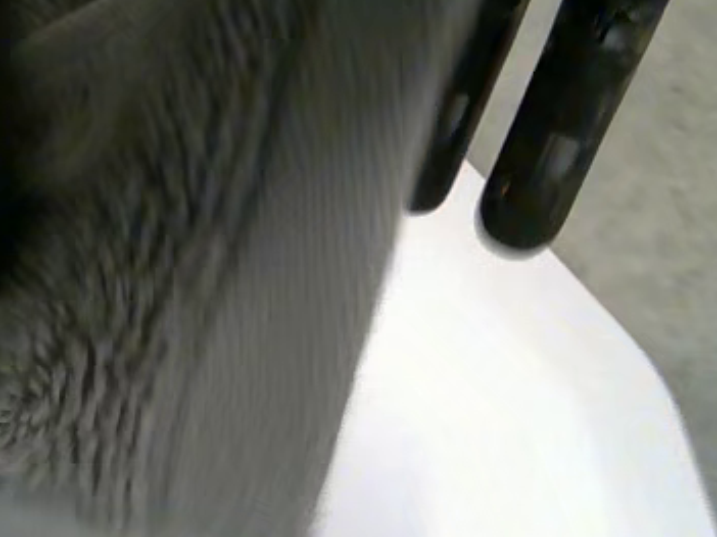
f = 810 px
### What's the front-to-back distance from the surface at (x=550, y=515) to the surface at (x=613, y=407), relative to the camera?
14.5 cm

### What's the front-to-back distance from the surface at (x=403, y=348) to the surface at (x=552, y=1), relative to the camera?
19.8 cm

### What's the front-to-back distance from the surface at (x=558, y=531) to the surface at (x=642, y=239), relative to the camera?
25.8 cm

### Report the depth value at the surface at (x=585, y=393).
43.5 cm

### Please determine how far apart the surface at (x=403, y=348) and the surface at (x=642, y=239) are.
32.1 cm

